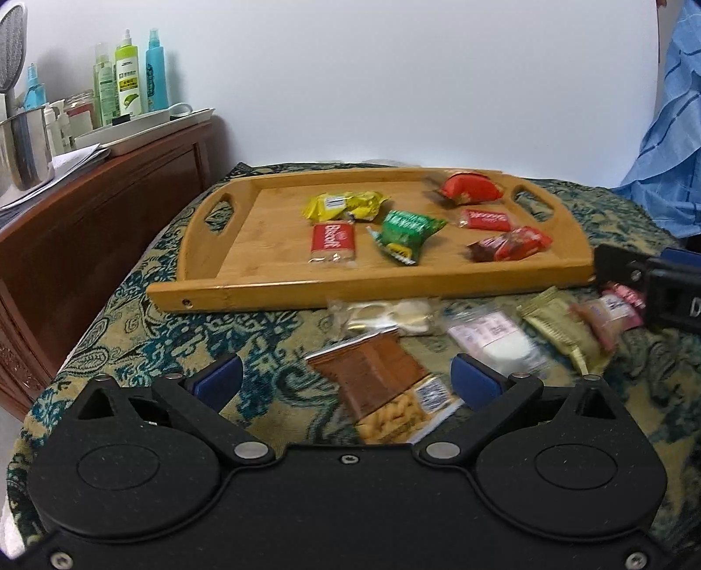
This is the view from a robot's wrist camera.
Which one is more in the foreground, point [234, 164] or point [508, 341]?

Point [508, 341]

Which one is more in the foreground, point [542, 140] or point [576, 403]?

Point [576, 403]

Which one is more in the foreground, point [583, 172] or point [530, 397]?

Point [530, 397]

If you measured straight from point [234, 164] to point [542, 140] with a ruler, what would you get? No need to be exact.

642 mm

